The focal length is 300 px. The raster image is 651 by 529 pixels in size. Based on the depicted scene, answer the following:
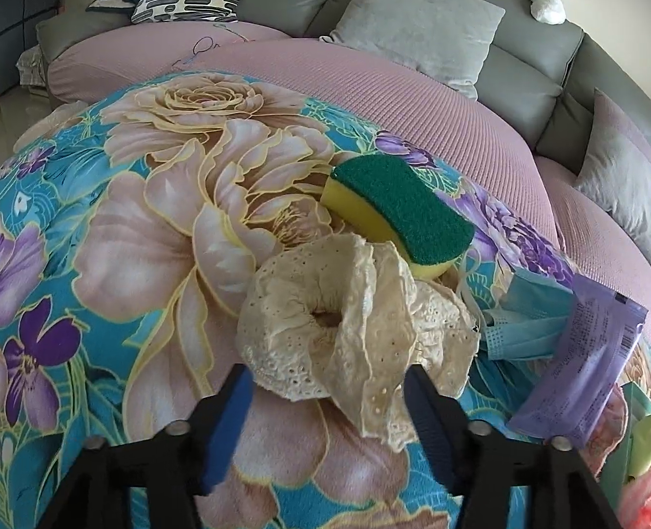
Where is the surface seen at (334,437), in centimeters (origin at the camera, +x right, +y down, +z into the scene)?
(0.4, 7.8, 12.0)

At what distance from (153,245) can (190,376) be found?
0.262 ft

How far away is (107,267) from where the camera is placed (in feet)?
0.46

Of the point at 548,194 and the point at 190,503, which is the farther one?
the point at 548,194

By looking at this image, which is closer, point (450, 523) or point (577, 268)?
point (450, 523)

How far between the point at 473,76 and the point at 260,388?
30.69 inches

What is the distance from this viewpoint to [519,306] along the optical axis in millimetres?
164

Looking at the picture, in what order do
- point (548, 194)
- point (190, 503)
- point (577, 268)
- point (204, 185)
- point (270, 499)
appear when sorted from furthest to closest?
point (548, 194) → point (577, 268) → point (204, 185) → point (270, 499) → point (190, 503)

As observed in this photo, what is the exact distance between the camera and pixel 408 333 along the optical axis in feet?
0.36

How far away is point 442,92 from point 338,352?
0.60 meters

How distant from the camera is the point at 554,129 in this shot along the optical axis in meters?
0.62

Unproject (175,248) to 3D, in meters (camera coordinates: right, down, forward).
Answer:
(-0.086, -0.010, 0.157)

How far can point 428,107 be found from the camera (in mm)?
418

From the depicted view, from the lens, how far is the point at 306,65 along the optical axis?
0.42 meters

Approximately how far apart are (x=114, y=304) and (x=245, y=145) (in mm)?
156

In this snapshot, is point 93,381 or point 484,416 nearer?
point 93,381

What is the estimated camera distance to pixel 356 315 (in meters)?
0.10

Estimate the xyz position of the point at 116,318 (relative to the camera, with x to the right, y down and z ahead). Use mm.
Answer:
(-108, 25, 126)

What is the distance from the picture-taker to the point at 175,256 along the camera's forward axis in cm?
15.4

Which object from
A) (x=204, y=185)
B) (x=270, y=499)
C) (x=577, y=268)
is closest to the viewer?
(x=270, y=499)

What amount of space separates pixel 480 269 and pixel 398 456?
0.15 m

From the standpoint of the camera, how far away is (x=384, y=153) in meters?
0.27

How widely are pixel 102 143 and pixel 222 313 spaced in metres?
0.20
